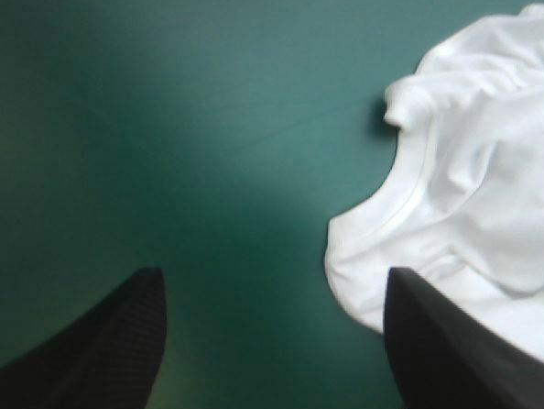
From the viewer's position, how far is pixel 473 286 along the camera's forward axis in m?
0.303

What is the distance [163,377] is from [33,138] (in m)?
0.184

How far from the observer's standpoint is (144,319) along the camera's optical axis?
0.338 feet

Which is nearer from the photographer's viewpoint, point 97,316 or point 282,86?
point 97,316

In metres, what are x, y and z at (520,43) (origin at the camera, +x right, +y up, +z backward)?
(0.169, 0.109, -0.304)

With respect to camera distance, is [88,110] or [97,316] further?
[88,110]

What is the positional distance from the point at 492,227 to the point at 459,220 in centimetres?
2.1

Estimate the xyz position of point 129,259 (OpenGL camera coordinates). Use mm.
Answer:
(-96, -37, -309)

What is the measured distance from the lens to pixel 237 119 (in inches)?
12.13

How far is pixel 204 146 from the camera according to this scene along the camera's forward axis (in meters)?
0.308

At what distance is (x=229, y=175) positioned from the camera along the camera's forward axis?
0.308m

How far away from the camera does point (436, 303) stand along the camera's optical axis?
0.097 metres

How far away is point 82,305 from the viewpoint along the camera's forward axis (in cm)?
31.0

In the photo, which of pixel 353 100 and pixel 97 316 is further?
pixel 353 100

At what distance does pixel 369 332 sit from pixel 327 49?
0.193 m

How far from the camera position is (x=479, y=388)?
0.072 m

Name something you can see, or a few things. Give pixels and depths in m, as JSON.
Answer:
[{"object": "stitched hem", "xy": [402, 190], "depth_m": 0.306}]

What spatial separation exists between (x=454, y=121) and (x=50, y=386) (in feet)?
0.964
